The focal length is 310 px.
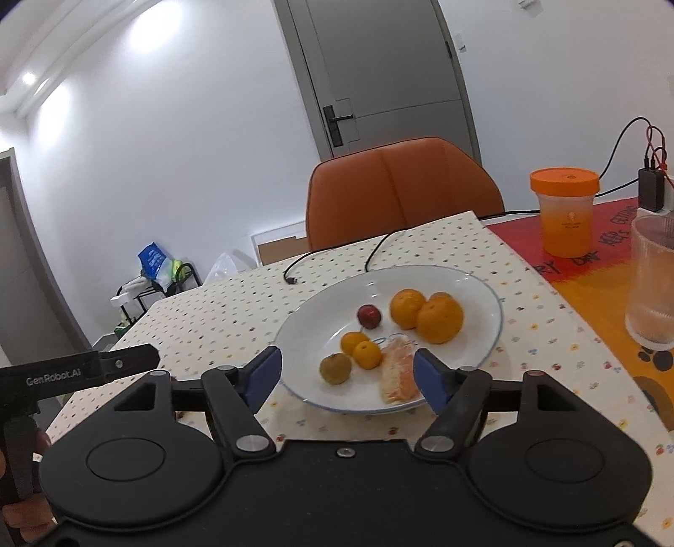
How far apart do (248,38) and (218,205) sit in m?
1.04

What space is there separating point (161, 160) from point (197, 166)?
273 millimetres

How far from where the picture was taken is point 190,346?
404 millimetres

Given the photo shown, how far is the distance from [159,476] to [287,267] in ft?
1.72

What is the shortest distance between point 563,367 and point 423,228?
1.256 ft

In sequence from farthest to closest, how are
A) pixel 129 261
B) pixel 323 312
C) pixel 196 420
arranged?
1. pixel 129 261
2. pixel 323 312
3. pixel 196 420

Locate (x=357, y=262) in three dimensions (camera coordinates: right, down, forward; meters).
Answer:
(0.018, -0.027, 0.507)

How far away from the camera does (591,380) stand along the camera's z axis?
0.18 m

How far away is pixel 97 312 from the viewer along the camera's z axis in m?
2.13

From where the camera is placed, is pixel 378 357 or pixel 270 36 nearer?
pixel 378 357

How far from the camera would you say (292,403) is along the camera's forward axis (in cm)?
26.1

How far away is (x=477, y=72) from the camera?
1.21 meters

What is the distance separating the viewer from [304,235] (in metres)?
1.79

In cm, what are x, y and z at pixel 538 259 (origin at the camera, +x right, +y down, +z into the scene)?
(25.9, -2.6, 36.8)

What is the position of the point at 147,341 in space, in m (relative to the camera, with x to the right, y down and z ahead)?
(-0.340, 0.107, 0.455)

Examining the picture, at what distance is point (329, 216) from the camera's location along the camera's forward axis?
670mm

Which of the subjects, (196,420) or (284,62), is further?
(284,62)

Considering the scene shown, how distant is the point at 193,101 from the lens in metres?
1.49

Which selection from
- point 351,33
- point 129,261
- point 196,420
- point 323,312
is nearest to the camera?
point 196,420

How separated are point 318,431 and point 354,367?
0.07 meters

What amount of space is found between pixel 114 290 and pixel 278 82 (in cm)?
197.2

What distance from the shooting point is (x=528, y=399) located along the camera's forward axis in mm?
69

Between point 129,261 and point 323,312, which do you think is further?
point 129,261
